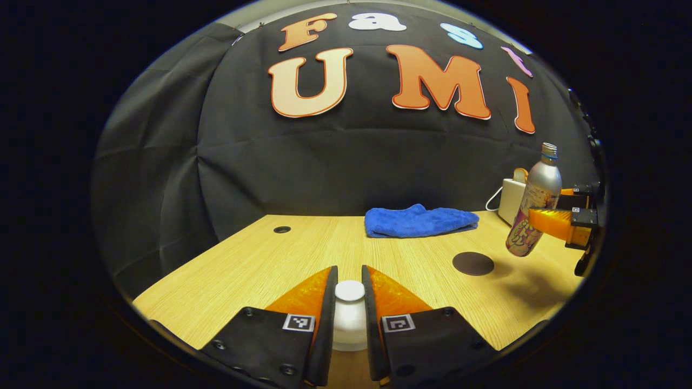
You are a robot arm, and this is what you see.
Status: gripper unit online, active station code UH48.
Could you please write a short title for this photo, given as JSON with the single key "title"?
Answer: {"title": "Two Grippers at Work Over a Wooden Table"}
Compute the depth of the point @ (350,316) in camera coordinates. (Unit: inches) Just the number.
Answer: 3.4
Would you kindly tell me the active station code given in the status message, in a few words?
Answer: Station code UH48
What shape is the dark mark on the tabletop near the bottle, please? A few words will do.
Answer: Round, like a flat disc
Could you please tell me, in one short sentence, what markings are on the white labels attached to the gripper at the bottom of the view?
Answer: The labels carry black-and-white square marker patterns.
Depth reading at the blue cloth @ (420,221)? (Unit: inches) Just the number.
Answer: 17.5
